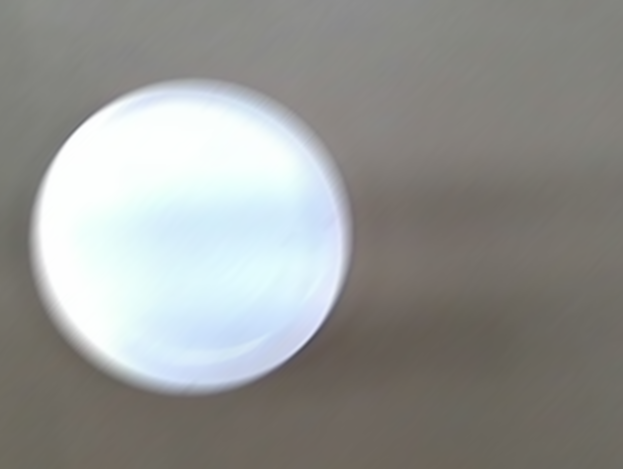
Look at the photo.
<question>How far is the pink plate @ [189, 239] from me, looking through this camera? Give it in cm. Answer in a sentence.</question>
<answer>In camera coordinates, the pink plate @ [189, 239] has a depth of 55.7cm.</answer>
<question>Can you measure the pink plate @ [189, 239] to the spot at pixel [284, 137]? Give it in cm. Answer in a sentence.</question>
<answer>The direct distance between the pink plate @ [189, 239] and the spot at pixel [284, 137] works out to 8.5cm.</answer>
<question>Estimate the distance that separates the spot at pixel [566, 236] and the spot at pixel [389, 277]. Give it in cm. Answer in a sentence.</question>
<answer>The spot at pixel [566, 236] and the spot at pixel [389, 277] sit about 11.1cm from each other.</answer>
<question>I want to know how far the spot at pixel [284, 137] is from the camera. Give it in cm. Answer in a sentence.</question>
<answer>The range from the camera to the spot at pixel [284, 137] is 53.9cm.</answer>
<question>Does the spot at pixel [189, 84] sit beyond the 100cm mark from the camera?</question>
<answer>no</answer>
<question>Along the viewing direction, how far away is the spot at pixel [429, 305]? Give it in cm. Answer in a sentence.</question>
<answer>The distance from the camera to the spot at pixel [429, 305] is 57.4cm.</answer>
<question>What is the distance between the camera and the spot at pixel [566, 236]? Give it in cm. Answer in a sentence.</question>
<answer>The camera is separated from the spot at pixel [566, 236] by 56.8cm.</answer>
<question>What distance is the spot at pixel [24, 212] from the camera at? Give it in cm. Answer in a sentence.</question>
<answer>The estimated depth of the spot at pixel [24, 212] from the camera is 55.4cm.</answer>
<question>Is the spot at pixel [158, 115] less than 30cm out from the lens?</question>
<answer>no</answer>
